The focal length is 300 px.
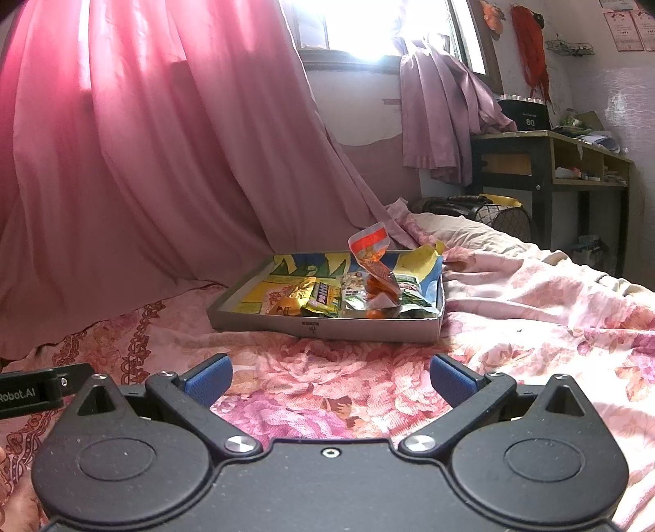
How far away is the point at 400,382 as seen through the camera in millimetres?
323

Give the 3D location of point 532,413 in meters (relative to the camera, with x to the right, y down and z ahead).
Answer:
(0.052, 0.034, 0.061)

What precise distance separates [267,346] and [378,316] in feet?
0.516

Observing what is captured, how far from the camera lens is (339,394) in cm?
31.6

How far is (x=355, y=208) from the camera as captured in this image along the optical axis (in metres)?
0.760

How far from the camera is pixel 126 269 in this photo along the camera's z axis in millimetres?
628

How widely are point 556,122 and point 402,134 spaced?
106.2cm

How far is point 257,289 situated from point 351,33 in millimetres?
899

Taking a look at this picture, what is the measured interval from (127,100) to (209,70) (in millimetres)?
208

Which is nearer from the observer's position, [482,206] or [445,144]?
[482,206]

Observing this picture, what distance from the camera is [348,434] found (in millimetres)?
263

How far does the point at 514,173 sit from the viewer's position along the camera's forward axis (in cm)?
80.5

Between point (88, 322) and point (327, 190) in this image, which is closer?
point (88, 322)

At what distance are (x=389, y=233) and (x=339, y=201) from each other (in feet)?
0.504

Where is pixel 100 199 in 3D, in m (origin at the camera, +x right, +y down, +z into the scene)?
(-0.566, -0.204, 0.574)

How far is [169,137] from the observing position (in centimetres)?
59.6

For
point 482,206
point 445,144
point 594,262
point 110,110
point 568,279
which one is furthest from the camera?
point 594,262

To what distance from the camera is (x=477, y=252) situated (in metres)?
0.498

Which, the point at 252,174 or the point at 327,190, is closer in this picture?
the point at 252,174

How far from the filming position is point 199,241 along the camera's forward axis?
0.677m

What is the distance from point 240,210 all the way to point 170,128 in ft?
0.927

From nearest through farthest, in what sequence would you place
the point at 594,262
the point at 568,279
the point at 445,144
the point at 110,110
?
the point at 568,279 < the point at 110,110 < the point at 445,144 < the point at 594,262

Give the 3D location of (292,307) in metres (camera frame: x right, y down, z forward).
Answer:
(-0.054, 0.033, 0.415)
